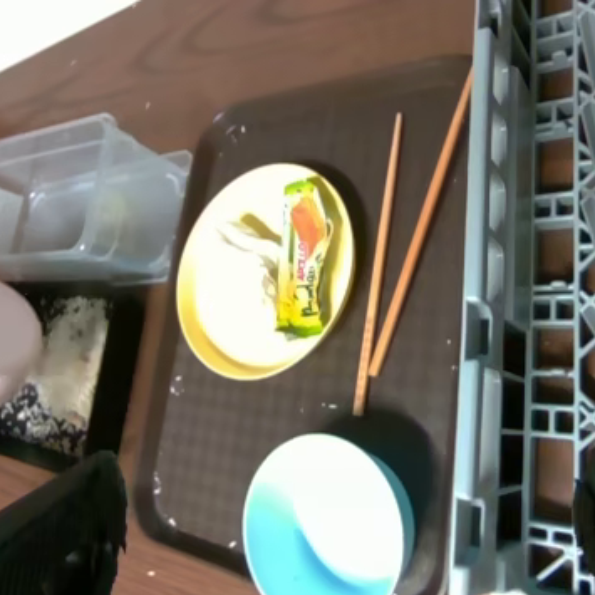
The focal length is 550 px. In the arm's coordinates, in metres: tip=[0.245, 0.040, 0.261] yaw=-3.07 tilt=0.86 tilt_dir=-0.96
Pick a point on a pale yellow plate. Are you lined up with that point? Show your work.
Pale yellow plate: pixel (237, 342)
Spot straight below the gripper: (578, 470)
Offset right in the image ≈ -0.264 m
Offset up in the image ≈ 0.099 m
Image right, in the arm's axes = (cos(yaw), sin(yaw)) = (cos(-3.07), sin(-3.07)) = (-0.997, -0.072)
Image up, in the arm's axes = (-sin(yaw), cos(yaw)) = (0.072, -0.997)
Move = offset right × image right + offset up × image up = -0.264 × (-0.997, -0.072) + 0.099 × (0.072, -0.997) = (0.270, -0.080) m
Goal = tip + move = (0.245, 0.040) + (0.270, -0.080) = (0.515, -0.040) m
Length of the move = √(0.270² + (-0.080)²) = 0.282 m
Lined up (within 0.02 m)? 0.282 ≥ 0.02, so no
